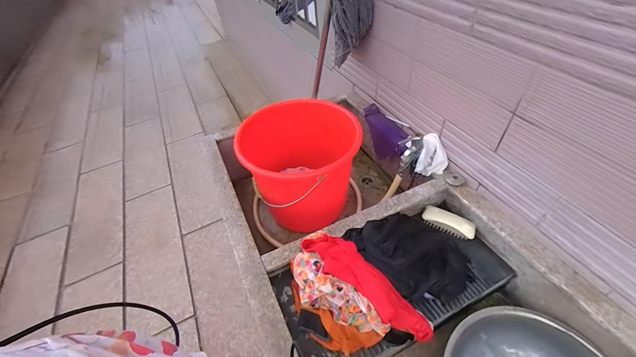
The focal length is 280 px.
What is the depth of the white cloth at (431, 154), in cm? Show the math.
Edges: (429, 133), (429, 175)
True size ~ 11.3 cm
Size in pixels = 175 - 133 = 42 px
Depth = focal length * true size / size in pixels = 280 * 11.3 / 42 = 75.3 cm
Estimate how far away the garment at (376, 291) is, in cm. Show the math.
Edges: (317, 235), (420, 342)
True size ~ 29.7 cm
Size in pixels = sqrt((420 - 317)**2 + (342 - 235)**2) = 149 px
Depth = focal length * true size / size in pixels = 280 * 29.7 / 149 = 55.8 cm
